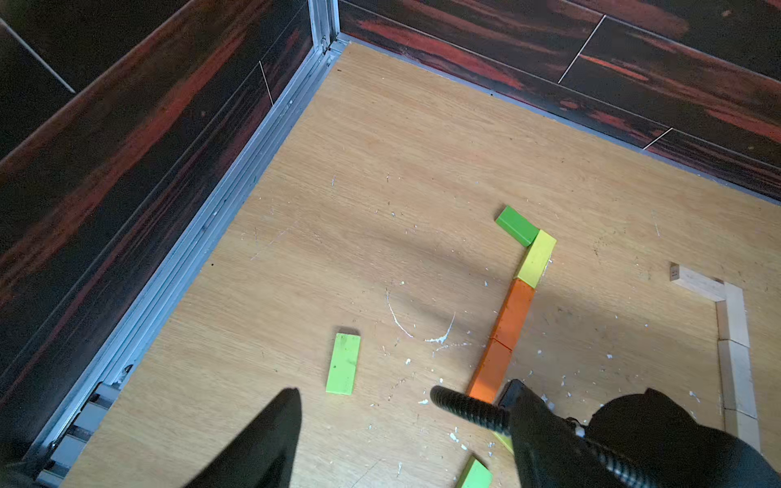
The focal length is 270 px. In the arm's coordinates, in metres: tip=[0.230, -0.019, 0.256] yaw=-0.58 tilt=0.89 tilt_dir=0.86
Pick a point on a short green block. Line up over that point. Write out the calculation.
Short green block: pixel (348, 343)
Where the gripper would land: (364, 382)
Error right in the picture ≈ -0.022 m
Error up in the picture ≈ 0.041 m
Picture right, in the arm's axes = (cos(yaw), sin(yaw)) = (cos(-0.58), sin(-0.58)) = (0.836, -0.548)
Picture up, in the arm's axes = (-sin(yaw), cos(yaw)) = (0.548, 0.836)
Move = error right · picture right + error up · picture up = -0.022 · (0.836, -0.548) + 0.041 · (0.548, 0.836) = (0.004, 0.046) m
Goal = tip + move = (0.230, -0.019) + (0.004, 0.046) = (0.234, 0.027) m
Length of the move = √(0.004² + 0.046²) = 0.046 m
Lined up to begin with (within 0.02 m)? 0.046 ≥ 0.02, so no
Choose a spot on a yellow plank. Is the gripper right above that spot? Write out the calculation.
Yellow plank: pixel (538, 253)
Where the gripper would land: (364, 382)
Error right in the picture ≈ 0.248 m
Error up in the picture ≈ 0.164 m
Picture right, in the arm's axes = (cos(yaw), sin(yaw)) = (cos(-0.58), sin(-0.58)) = (0.836, -0.548)
Picture up, in the arm's axes = (-sin(yaw), cos(yaw)) = (0.548, 0.836)
Move = error right · picture right + error up · picture up = 0.248 · (0.836, -0.548) + 0.164 · (0.548, 0.836) = (0.297, 0.001) m
Goal = tip + move = (0.230, -0.019) + (0.297, 0.001) = (0.527, -0.018) m
Length of the move = √(0.297² + 0.001²) = 0.297 m
Lined up (within 0.02 m)? 0.297 ≥ 0.02, so no
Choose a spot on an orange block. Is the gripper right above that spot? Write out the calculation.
Orange block: pixel (516, 306)
Where the gripper would land: (364, 382)
Error right in the picture ≈ 0.201 m
Error up in the picture ≈ 0.089 m
Picture right, in the arm's axes = (cos(yaw), sin(yaw)) = (cos(-0.58), sin(-0.58)) = (0.836, -0.548)
Picture up, in the arm's axes = (-sin(yaw), cos(yaw)) = (0.548, 0.836)
Move = error right · picture right + error up · picture up = 0.201 · (0.836, -0.548) + 0.089 · (0.548, 0.836) = (0.217, -0.036) m
Goal = tip + move = (0.230, -0.019) + (0.217, -0.036) = (0.447, -0.055) m
Length of the move = √(0.217² + (-0.036)²) = 0.220 m
Lined up (within 0.02 m)? 0.220 ≥ 0.02, so no
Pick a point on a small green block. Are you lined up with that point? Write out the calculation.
Small green block: pixel (511, 221)
Where the gripper would land: (364, 382)
Error right in the picture ≈ 0.212 m
Error up in the picture ≈ 0.209 m
Picture right, in the arm's axes = (cos(yaw), sin(yaw)) = (cos(-0.58), sin(-0.58)) = (0.836, -0.548)
Picture up, in the arm's axes = (-sin(yaw), cos(yaw)) = (0.548, 0.836)
Move = error right · picture right + error up · picture up = 0.212 · (0.836, -0.548) + 0.209 · (0.548, 0.836) = (0.292, 0.059) m
Goal = tip + move = (0.230, -0.019) + (0.292, 0.059) = (0.522, 0.040) m
Length of the move = √(0.292² + 0.059²) = 0.298 m
Lined up (within 0.02 m)? 0.298 ≥ 0.02, so no
